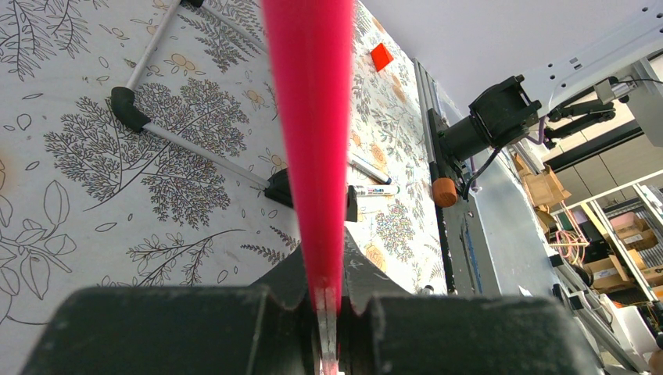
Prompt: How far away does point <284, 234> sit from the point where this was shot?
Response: approx. 0.225 m

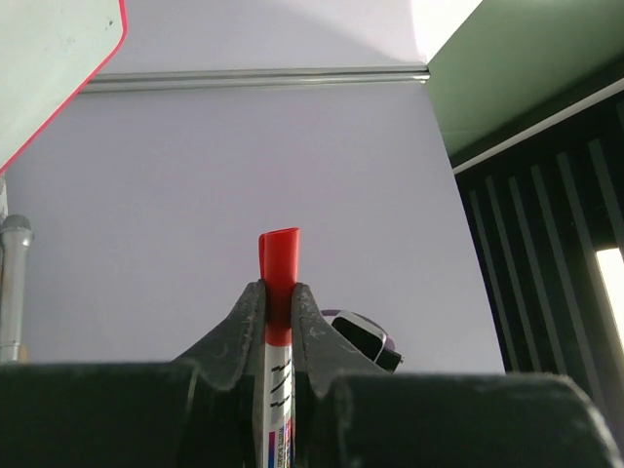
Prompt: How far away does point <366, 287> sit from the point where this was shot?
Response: approx. 0.902 m

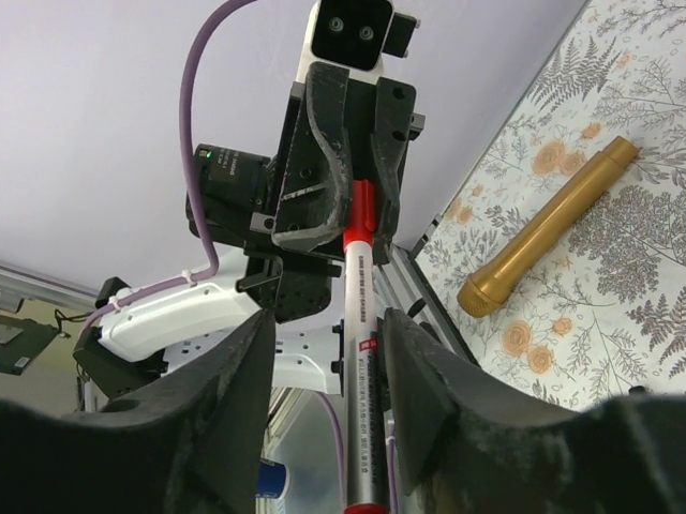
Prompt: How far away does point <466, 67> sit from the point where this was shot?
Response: approx. 0.697 m

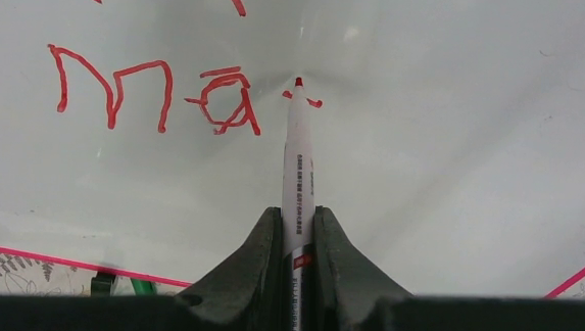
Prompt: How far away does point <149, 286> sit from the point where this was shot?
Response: approx. 0.329 m

